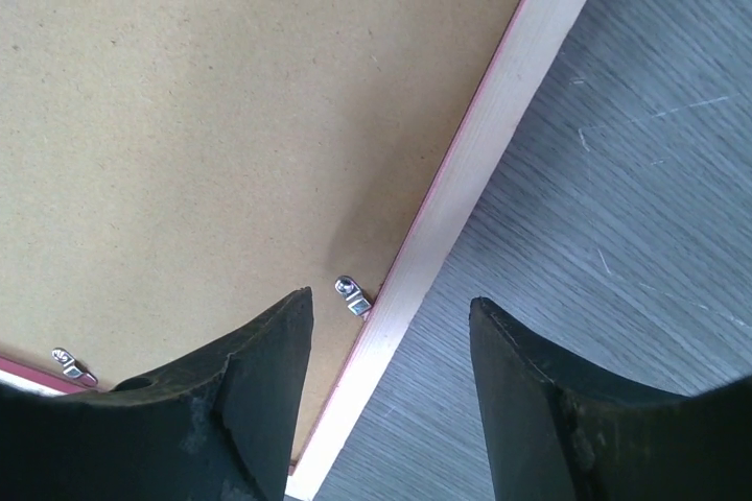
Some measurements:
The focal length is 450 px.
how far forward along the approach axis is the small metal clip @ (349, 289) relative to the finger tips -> The small metal clip @ (349, 289): 0.6 in.
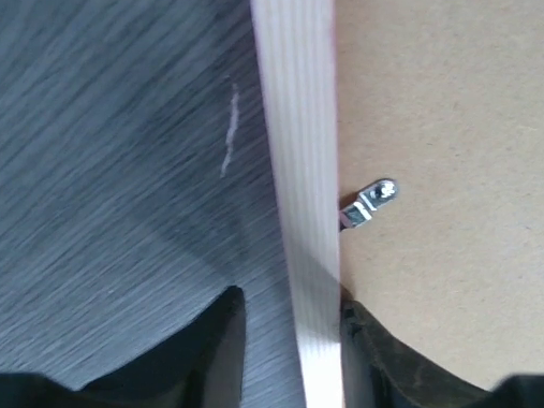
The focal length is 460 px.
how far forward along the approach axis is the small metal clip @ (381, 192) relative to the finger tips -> The small metal clip @ (381, 192): 0.4 in.
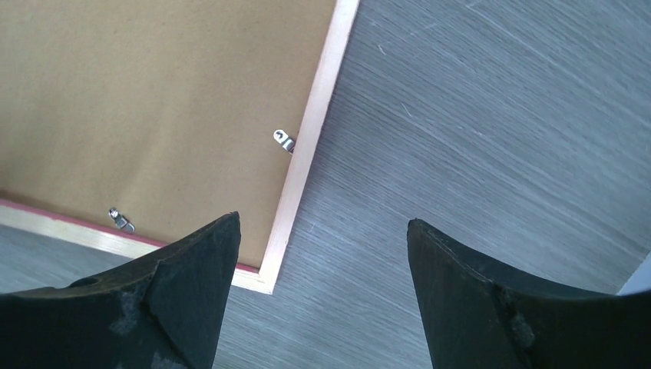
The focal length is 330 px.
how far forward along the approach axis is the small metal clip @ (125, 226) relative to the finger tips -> The small metal clip @ (125, 226): 2.0 in.
